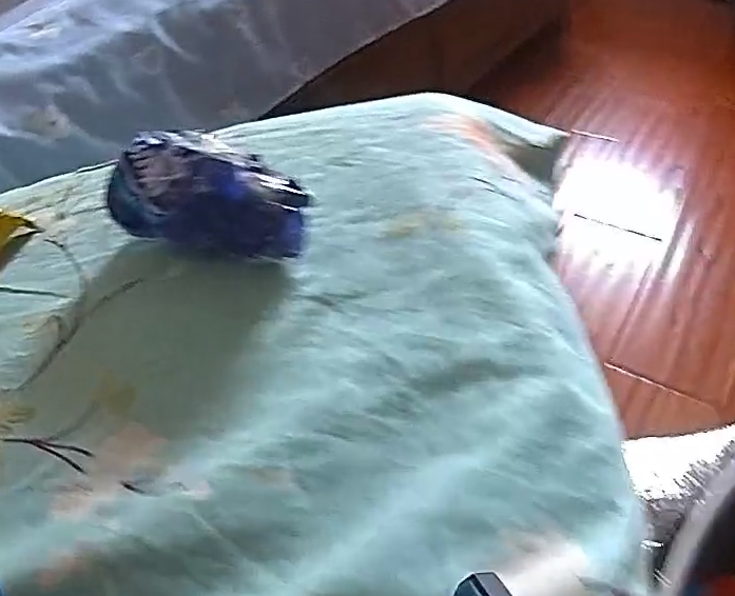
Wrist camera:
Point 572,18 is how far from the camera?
It's 1838 millimetres away.
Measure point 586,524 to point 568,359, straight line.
Best guess: 62 millimetres.
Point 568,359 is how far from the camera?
Point 568,359 sits about 208 millimetres away.
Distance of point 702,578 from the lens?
Its depth is about 162 millimetres.
